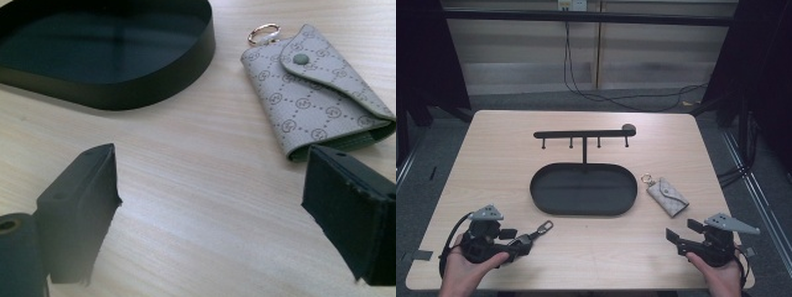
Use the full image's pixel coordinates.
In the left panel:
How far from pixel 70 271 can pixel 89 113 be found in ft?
0.627

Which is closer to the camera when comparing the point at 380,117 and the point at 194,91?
the point at 380,117

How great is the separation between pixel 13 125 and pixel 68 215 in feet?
0.754

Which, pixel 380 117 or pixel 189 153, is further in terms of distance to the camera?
pixel 189 153

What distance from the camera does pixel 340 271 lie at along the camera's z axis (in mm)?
143

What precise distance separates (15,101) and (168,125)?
0.546ft

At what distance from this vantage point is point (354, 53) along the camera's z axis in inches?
9.22

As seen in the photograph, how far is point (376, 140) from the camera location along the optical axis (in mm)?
177

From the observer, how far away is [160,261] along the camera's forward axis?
0.519ft

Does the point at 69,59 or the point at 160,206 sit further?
the point at 69,59

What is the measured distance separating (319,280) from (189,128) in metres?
0.125

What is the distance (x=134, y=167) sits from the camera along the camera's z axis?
0.654 ft

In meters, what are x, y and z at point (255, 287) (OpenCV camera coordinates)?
(0.028, 0.068, 0.144)

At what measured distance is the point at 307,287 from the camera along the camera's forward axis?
141 mm

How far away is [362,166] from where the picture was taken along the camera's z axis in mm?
82

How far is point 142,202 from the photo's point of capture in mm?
182

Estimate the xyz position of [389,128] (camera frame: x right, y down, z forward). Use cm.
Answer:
(11.1, -1.2, 17.1)
